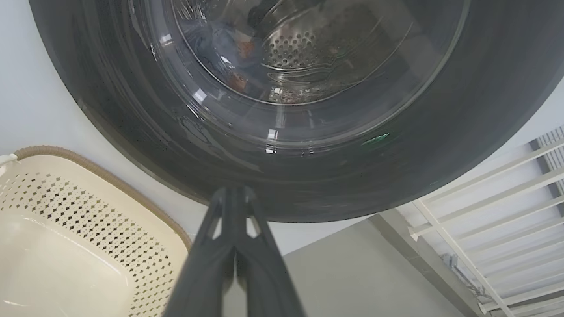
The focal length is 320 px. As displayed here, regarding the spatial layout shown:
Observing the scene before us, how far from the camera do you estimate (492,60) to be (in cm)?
29.6

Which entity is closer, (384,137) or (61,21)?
(61,21)

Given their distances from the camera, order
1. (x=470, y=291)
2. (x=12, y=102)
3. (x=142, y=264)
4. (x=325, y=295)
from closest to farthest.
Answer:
(x=12, y=102) → (x=142, y=264) → (x=325, y=295) → (x=470, y=291)

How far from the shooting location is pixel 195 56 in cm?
34.0

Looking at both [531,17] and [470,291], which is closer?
[531,17]

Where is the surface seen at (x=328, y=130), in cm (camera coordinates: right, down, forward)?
(5.4, -3.4, 38.4)

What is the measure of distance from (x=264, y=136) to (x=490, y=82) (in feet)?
0.757

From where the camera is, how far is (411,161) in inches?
14.30

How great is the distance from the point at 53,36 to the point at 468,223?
154.5 centimetres

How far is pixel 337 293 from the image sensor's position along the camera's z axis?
1.008m

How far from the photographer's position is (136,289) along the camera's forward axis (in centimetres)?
48.9

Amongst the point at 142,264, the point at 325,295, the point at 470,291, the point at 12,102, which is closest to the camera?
the point at 12,102

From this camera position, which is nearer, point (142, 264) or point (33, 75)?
point (33, 75)

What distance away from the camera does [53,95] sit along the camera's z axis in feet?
1.142

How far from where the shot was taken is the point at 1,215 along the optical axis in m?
0.389

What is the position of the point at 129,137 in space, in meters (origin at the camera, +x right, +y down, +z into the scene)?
(-0.169, -0.023, 0.337)

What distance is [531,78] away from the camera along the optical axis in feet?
0.959

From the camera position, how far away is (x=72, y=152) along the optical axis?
0.386 metres

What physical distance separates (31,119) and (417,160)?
0.469 metres

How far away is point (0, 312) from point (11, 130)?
0.756 ft

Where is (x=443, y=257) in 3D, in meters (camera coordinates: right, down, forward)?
(0.709, 0.436, 1.518)

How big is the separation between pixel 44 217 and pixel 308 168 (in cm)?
38.6

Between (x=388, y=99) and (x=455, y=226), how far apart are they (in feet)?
4.128
